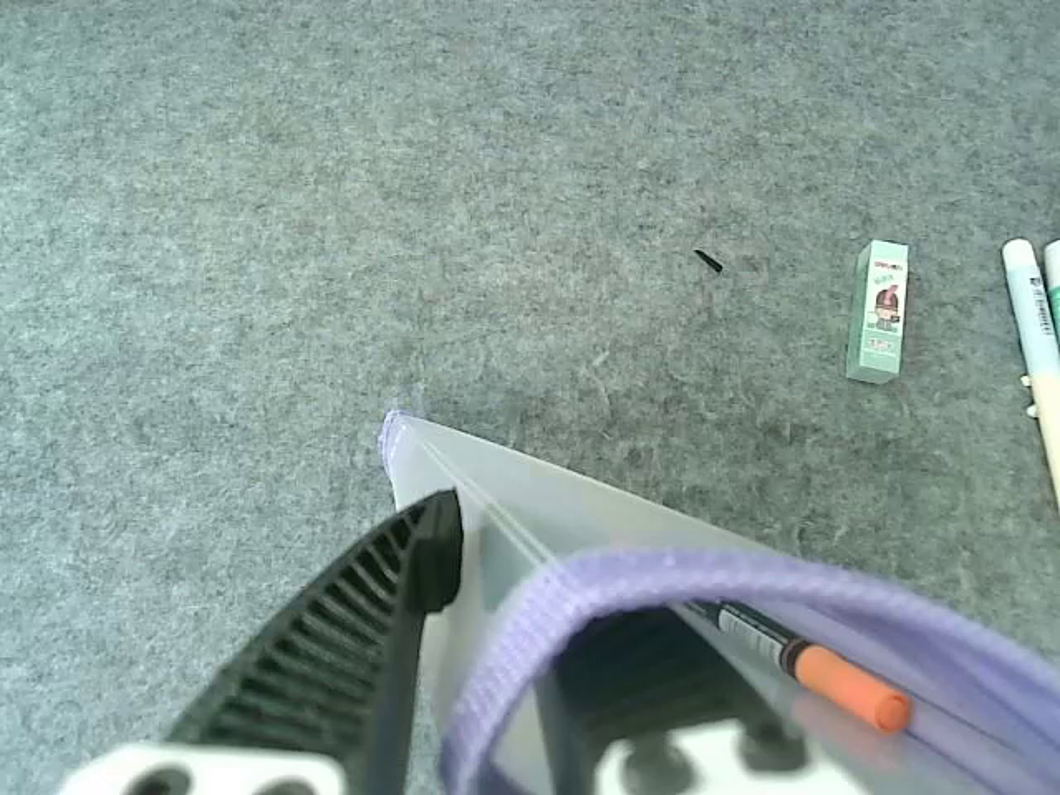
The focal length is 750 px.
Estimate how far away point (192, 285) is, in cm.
27.0
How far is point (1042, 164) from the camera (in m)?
0.292
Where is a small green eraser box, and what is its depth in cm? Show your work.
Pixel: (881, 274)
Endpoints: (871, 381), (885, 242)
Size in pixels = sqrt((885 - 871)^2 + (381 - 242)^2) = 140 px
Physical size: about 5.2 cm
Depth = focal length * physical size / size in pixels = 750 * 5.2 / 140 = 27.9 cm
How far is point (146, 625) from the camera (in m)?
0.264
